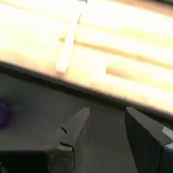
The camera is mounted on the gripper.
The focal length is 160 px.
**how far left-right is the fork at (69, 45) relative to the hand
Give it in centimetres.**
Left 6.1 centimetres.

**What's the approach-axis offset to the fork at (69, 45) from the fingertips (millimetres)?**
235 millimetres.

